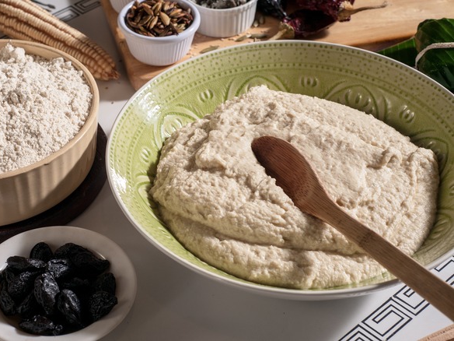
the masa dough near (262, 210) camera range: 0.678 metres
